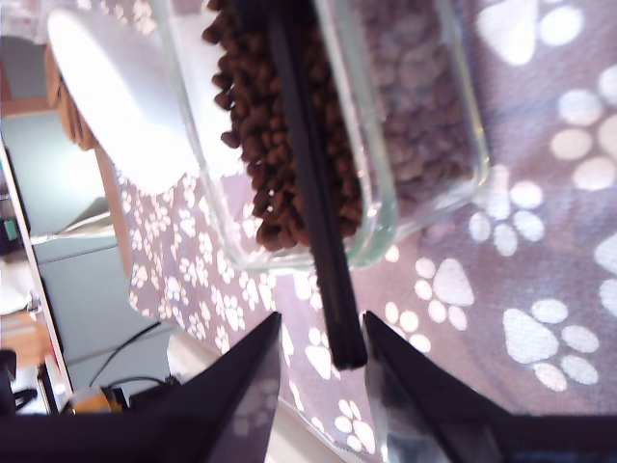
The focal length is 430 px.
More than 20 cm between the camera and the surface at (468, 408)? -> No
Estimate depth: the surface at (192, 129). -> The camera is 20 cm from the surface at (192, 129).
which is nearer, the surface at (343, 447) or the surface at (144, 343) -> The closer one is the surface at (343, 447).
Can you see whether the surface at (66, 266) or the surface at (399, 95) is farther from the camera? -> The surface at (66, 266) is further away.
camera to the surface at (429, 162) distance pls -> I'd say 13 cm.
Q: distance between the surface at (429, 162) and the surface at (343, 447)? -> My estimate is 21 cm.
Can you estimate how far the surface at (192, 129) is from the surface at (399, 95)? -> Estimated: 11 cm.
